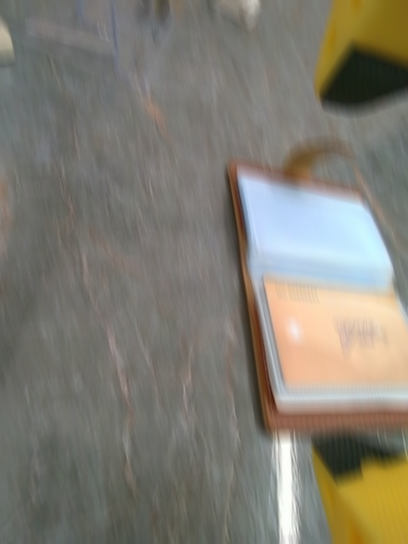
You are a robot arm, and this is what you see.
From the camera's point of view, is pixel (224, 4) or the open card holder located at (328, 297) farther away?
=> pixel (224, 4)
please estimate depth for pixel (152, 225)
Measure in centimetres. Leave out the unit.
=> 17.2
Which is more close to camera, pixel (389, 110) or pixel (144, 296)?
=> pixel (144, 296)
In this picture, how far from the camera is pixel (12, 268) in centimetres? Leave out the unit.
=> 13.7
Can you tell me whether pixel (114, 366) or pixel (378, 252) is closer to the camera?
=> pixel (114, 366)
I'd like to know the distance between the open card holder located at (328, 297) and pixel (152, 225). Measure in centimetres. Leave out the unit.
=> 9.9
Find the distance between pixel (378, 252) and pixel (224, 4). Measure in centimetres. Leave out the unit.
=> 31.5
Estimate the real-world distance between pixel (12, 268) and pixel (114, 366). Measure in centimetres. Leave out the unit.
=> 5.9
